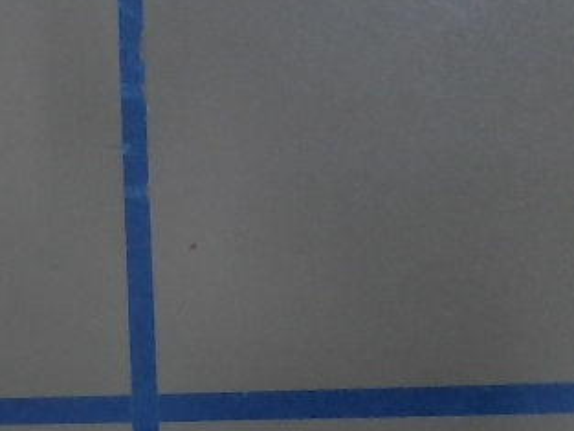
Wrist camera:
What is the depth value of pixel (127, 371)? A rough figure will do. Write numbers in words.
Thirty-one centimetres
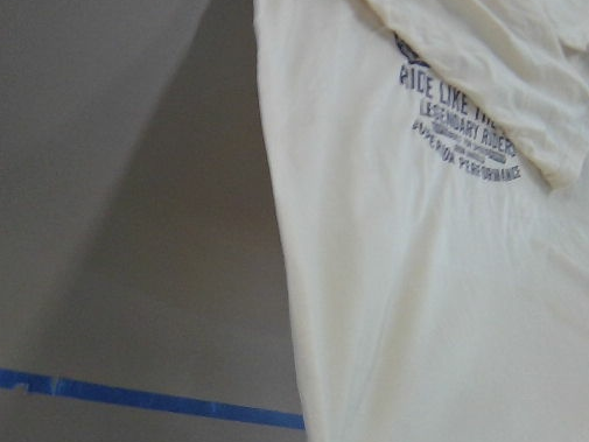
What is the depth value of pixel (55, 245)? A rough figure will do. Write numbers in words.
Thirty centimetres
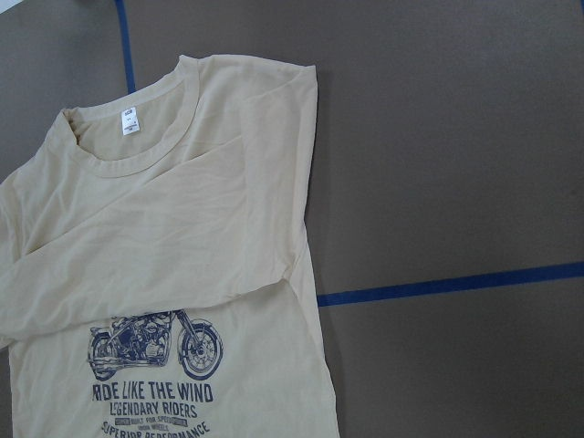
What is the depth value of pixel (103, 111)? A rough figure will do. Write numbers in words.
Forty-five centimetres
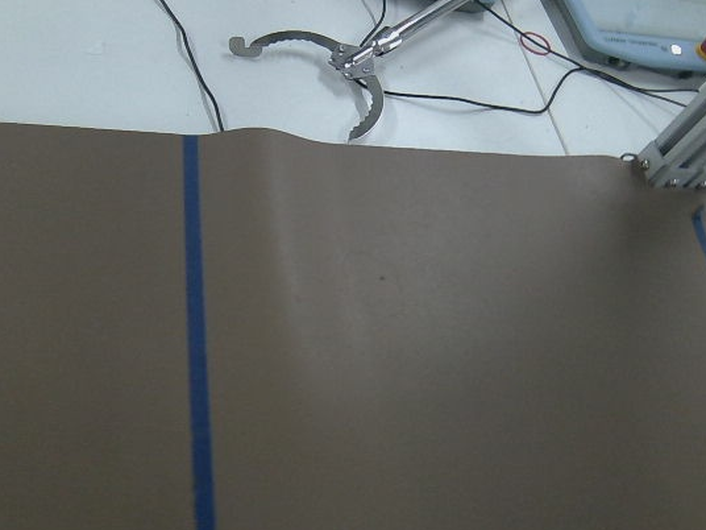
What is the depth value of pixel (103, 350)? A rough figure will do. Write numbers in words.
Thirty-three centimetres
